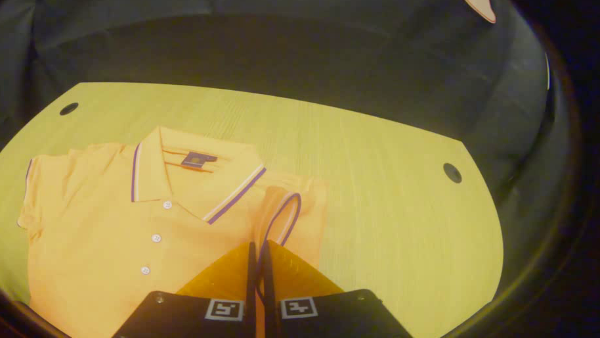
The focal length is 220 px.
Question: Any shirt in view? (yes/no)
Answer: yes

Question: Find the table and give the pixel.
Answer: x=394, y=201

